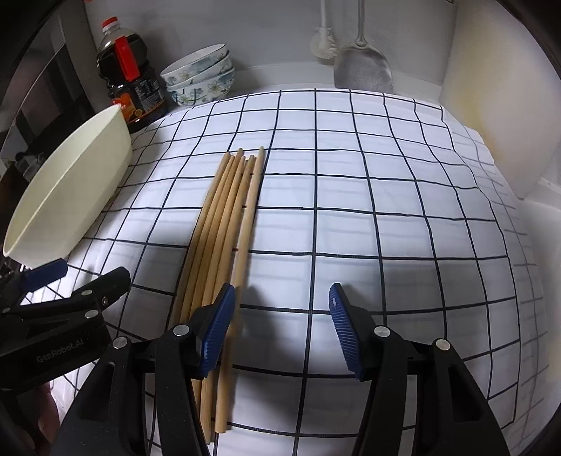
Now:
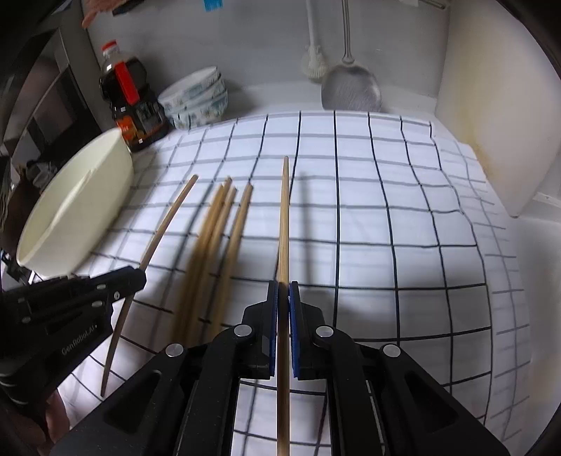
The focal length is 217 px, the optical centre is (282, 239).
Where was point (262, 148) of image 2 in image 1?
[277, 122]
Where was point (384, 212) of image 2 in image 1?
[413, 184]
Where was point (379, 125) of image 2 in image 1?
[394, 106]
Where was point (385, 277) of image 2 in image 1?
[424, 247]
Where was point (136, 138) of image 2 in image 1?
[134, 118]
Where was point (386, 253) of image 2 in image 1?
[421, 224]
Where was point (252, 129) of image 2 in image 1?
[265, 104]
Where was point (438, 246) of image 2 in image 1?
[465, 219]
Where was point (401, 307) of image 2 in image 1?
[442, 277]
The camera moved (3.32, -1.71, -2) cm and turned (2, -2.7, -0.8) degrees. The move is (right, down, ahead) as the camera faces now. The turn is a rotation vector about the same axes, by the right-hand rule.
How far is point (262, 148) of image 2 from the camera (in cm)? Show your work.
Same point in image 1: (277, 122)
Lens distortion: too large to triangulate
Depth by eye ≈ 26.3 cm
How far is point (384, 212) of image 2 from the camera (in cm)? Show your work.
Same point in image 1: (413, 184)
Lens distortion: too large to triangulate
Depth by eye ≈ 18.5 cm
